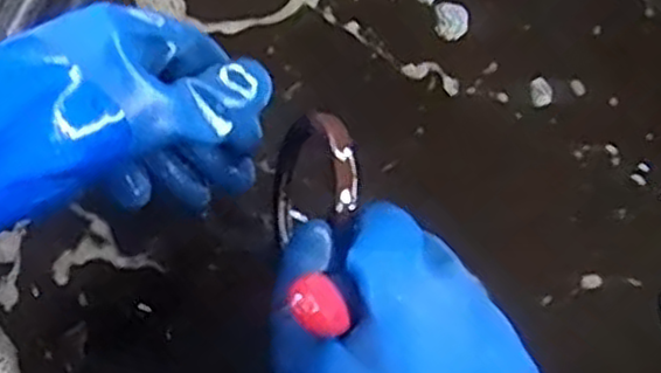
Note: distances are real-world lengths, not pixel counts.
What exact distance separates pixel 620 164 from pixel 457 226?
0.110m

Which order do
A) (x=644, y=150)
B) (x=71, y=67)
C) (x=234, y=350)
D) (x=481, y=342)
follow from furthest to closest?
(x=644, y=150)
(x=234, y=350)
(x=71, y=67)
(x=481, y=342)

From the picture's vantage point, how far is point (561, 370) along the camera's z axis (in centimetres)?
47.6

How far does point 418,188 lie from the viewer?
0.512 m

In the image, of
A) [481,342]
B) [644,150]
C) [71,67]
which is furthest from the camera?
[644,150]

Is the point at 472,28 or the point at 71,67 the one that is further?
the point at 472,28

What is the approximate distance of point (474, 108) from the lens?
0.527m

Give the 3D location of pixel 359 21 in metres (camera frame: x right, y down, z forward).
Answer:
(0.019, -0.108, 0.543)

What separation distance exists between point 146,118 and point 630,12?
350 mm

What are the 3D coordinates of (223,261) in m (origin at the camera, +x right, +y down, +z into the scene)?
(-0.062, 0.044, 0.485)

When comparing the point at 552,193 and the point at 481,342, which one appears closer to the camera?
the point at 481,342

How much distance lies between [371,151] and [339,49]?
0.233 ft

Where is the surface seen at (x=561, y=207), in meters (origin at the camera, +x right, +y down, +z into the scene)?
(0.139, 0.013, 0.506)

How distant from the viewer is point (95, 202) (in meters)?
0.499

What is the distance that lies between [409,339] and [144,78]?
165mm

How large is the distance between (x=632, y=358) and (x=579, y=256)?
0.064 m

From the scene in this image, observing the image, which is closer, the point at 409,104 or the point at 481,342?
the point at 481,342

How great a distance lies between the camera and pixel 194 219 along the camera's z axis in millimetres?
495

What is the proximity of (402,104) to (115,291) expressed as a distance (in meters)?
0.209

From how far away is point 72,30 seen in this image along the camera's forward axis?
0.366m

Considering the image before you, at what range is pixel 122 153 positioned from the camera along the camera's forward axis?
365 mm

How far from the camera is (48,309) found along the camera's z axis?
47.7cm

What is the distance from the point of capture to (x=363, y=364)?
0.999ft
